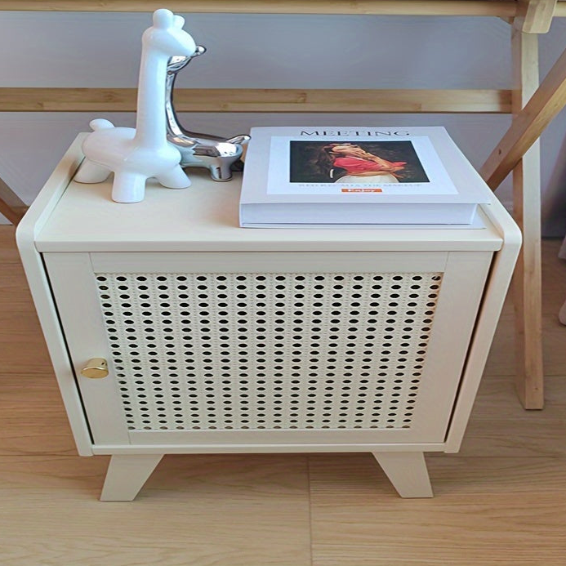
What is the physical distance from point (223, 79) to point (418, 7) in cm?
62

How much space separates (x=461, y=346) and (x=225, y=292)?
0.99 feet

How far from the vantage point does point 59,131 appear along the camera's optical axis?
1.53 meters

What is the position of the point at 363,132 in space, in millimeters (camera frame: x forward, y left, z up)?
(939, -110, 205)

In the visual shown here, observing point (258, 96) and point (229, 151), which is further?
point (258, 96)

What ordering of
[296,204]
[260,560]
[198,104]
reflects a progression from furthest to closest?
1. [198,104]
2. [260,560]
3. [296,204]

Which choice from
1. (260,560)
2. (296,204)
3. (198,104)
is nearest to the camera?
(296,204)

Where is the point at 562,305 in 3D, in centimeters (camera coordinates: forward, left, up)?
(142, -58, -5)

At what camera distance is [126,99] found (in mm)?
1158

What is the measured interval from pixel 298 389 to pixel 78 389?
11.2 inches

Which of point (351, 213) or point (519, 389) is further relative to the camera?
point (519, 389)

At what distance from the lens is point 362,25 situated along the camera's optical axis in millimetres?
1364

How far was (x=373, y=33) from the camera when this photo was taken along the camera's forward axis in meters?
1.37

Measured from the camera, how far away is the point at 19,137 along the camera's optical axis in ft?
5.04

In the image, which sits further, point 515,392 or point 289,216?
point 515,392

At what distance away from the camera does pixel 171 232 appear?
773mm

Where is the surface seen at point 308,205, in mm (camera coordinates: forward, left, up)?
(770, -28, 86)

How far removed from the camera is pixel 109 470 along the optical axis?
1015 mm

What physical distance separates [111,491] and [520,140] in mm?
809

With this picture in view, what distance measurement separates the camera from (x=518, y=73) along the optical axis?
44.1 inches

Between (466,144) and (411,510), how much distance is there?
33.9 inches

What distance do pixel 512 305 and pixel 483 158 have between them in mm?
351

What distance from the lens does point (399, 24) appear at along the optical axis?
53.6 inches
